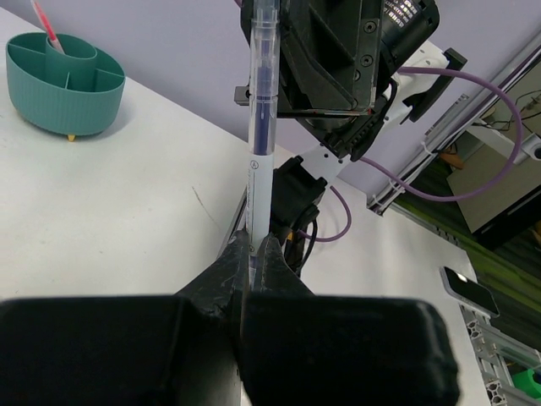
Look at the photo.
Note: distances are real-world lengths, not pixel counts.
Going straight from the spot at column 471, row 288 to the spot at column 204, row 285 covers 83.4 centimetres.
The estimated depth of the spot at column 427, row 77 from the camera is 42.3 centimetres.
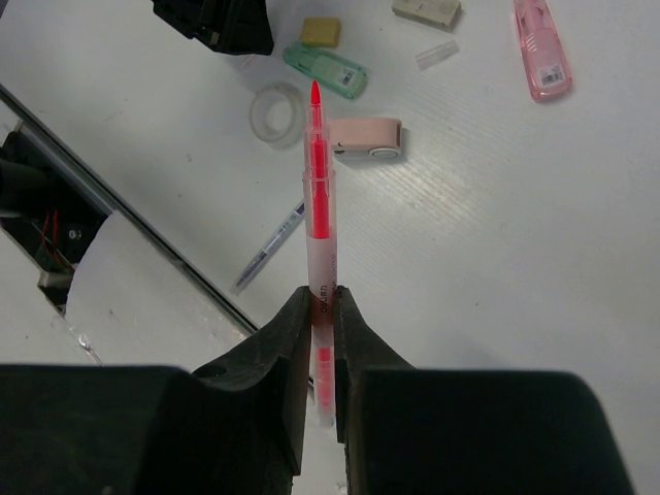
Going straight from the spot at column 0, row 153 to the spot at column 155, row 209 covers 25.8 centimetres.
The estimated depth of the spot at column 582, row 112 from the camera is 29.0 centimetres.
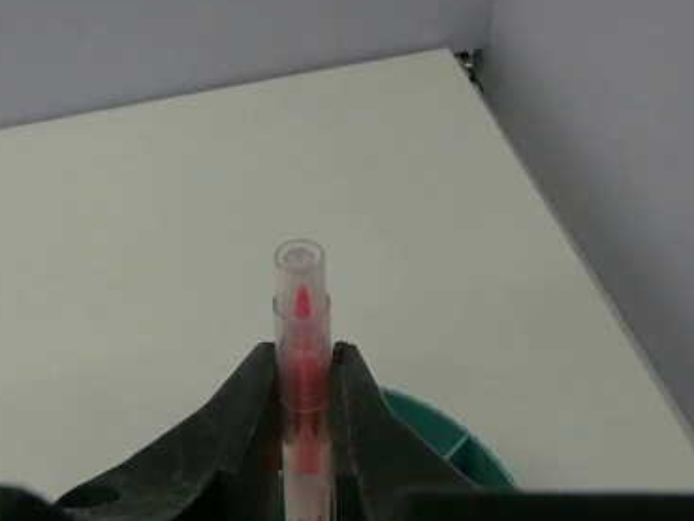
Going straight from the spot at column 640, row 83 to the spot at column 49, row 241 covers 35.6 centimetres.
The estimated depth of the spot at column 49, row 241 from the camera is 44.9 centimetres.
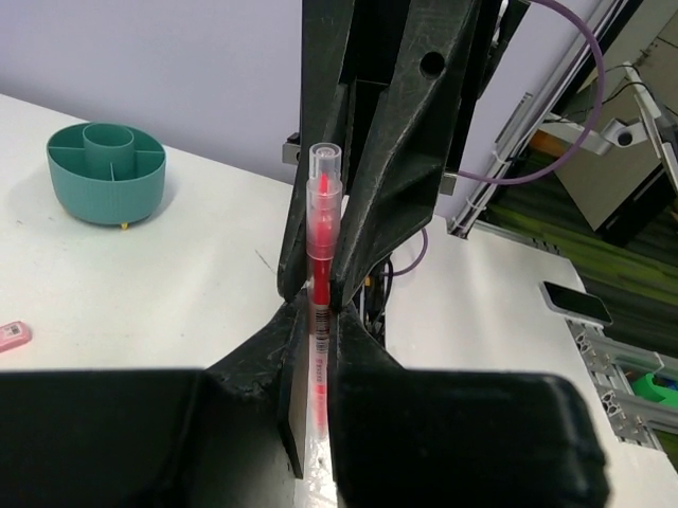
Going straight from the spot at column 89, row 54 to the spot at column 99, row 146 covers 30.5 centimetres.
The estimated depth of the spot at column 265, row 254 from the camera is 66.6 centimetres.
